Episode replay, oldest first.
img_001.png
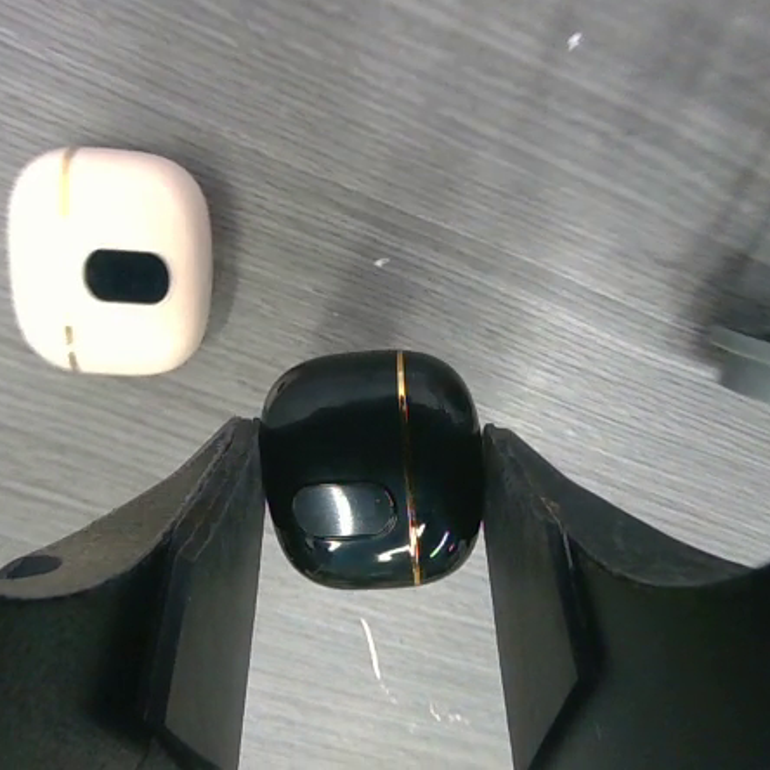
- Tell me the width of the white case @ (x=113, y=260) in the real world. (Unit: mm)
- 44 millimetres.
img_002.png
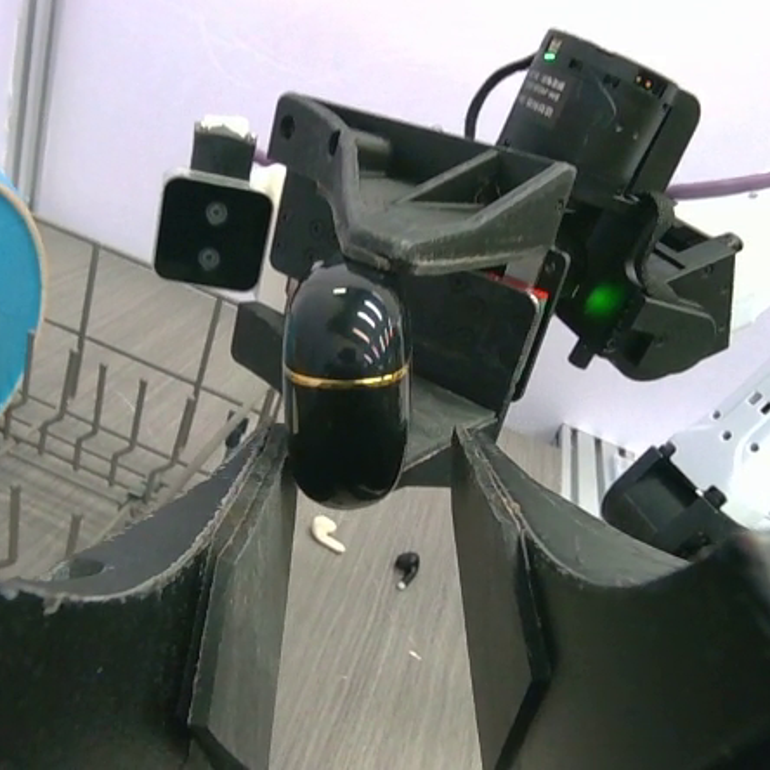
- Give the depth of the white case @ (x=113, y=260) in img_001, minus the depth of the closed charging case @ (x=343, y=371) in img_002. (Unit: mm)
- 35 millimetres.
